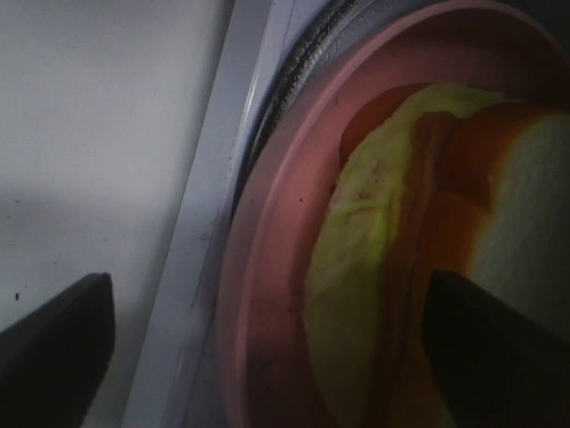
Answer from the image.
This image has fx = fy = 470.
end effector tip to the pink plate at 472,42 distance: 13.9 cm.
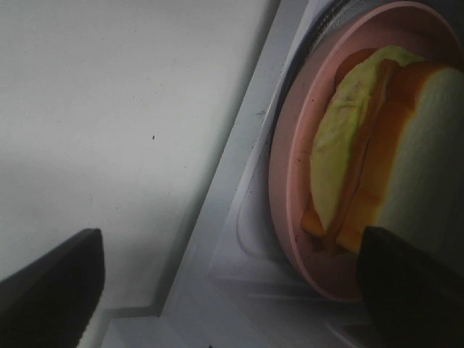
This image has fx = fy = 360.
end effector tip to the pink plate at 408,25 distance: 22.4 cm.
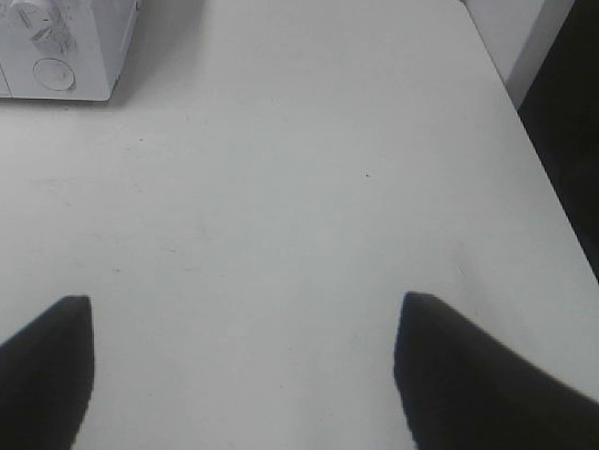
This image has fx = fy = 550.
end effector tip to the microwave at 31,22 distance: 40.2 cm.
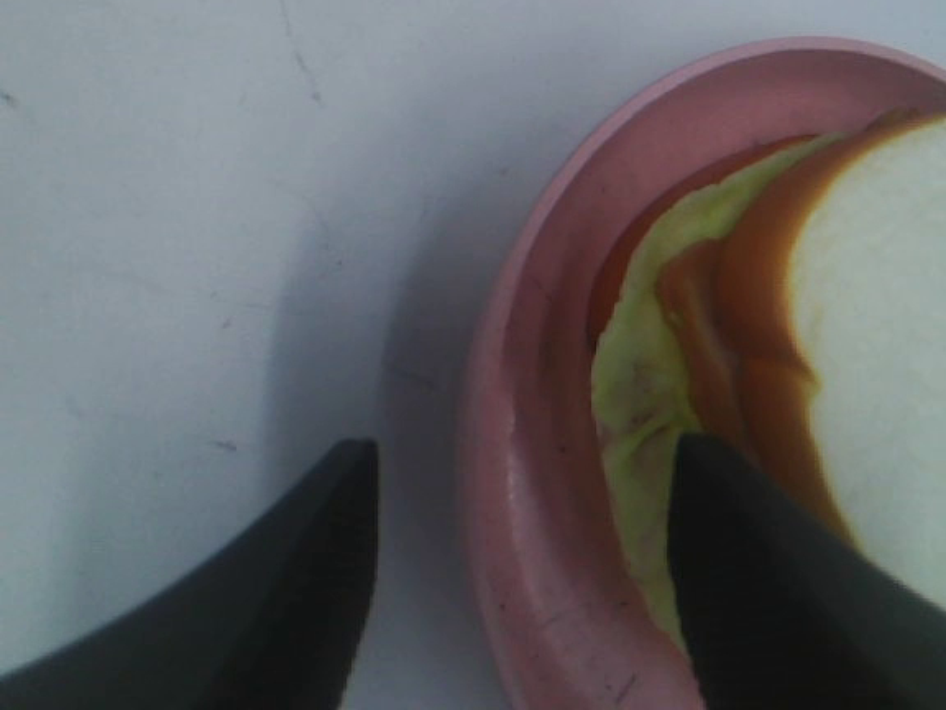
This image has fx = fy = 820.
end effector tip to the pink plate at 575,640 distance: 9.0 cm.
